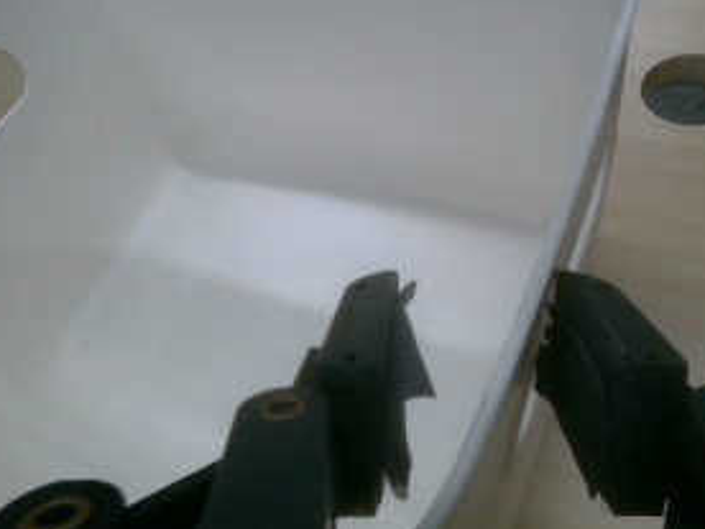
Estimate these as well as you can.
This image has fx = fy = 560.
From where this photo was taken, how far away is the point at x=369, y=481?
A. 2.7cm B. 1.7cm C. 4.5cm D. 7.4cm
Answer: D
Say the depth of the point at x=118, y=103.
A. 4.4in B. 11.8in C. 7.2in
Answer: B
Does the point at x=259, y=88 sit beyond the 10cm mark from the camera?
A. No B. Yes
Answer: B
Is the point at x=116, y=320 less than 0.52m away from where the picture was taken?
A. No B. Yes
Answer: B
